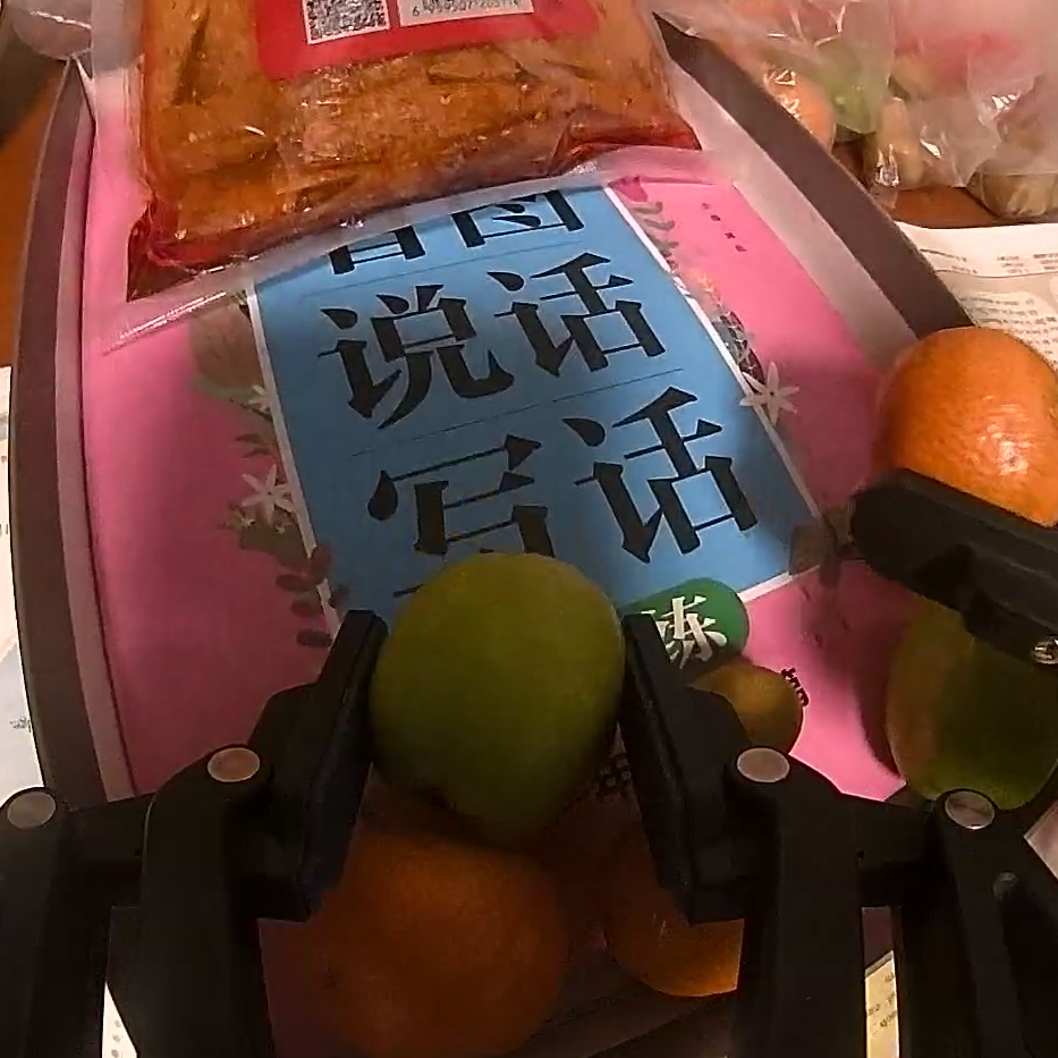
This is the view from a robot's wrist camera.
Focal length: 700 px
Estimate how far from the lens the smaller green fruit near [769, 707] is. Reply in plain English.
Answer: Roughly 0.114 meters.
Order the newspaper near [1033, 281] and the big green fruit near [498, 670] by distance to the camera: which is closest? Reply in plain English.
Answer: That would be the big green fruit.
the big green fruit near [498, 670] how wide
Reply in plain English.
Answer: About 0.036 meters across.
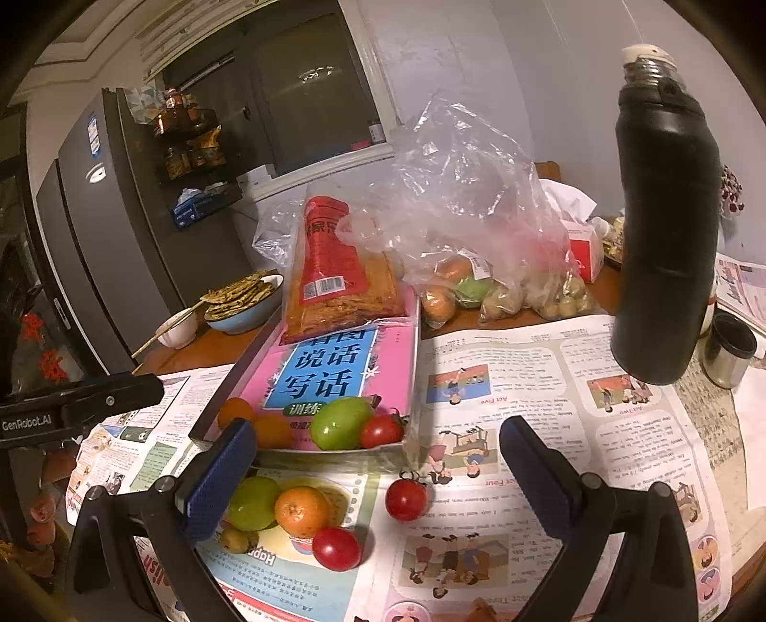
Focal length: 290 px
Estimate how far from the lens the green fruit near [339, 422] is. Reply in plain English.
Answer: Roughly 0.206 meters.
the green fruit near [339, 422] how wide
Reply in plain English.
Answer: About 0.041 meters across.
